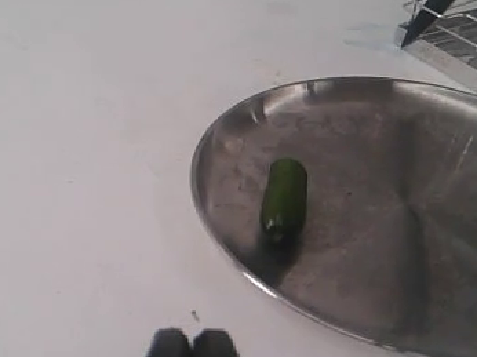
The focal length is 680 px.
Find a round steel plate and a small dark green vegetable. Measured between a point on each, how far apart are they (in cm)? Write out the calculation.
Round steel plate: pixel (461, 243), depth ≈ 37.0 cm
Small dark green vegetable: pixel (284, 197), depth ≈ 36.5 cm
Offset in the image plane ≈ 9.9 cm
Depth offset = 37.0 - 36.5 = 0.5 cm
Straight-line distance = √(offset in the image plane² + depth offset²) = √(9.9² + 0.5²) = 9.9 cm
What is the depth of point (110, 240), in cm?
36.2
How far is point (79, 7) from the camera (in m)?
0.650
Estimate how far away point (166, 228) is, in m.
0.373
